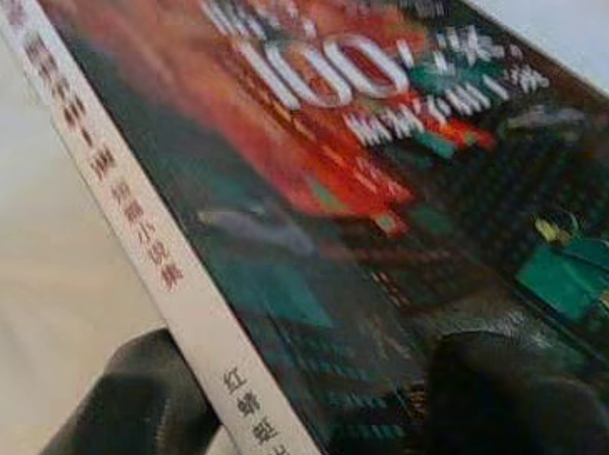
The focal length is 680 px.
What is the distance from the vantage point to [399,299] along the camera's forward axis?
12.5 centimetres

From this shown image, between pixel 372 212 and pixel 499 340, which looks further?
pixel 372 212

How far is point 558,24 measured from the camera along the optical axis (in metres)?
0.184

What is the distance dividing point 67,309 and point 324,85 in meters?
0.091

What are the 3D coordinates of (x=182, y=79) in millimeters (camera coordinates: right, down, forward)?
(-24, -28, 133)

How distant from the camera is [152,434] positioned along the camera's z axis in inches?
2.49

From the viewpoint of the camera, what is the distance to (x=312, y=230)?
0.127 m

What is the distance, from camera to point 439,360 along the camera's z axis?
87 mm

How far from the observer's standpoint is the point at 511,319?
0.128m

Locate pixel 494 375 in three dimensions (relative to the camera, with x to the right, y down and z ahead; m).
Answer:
(0.021, 0.016, 0.074)

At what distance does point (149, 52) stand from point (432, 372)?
3.16 inches

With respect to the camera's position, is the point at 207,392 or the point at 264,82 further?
the point at 264,82

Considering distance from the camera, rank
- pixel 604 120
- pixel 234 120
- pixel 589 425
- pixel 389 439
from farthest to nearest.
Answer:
1. pixel 604 120
2. pixel 234 120
3. pixel 389 439
4. pixel 589 425

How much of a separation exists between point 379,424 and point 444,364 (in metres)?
0.011

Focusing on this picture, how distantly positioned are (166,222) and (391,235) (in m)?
0.063

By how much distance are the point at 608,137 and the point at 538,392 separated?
0.393ft

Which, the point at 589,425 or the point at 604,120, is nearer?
the point at 589,425

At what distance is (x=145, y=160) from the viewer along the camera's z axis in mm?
92

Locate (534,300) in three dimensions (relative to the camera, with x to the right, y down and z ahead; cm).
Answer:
(4.5, 1.5, 13.3)

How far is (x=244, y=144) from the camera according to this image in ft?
0.438

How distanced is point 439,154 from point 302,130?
3.3cm

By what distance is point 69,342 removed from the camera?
0.177 meters

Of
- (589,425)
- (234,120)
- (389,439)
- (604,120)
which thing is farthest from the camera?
(604,120)
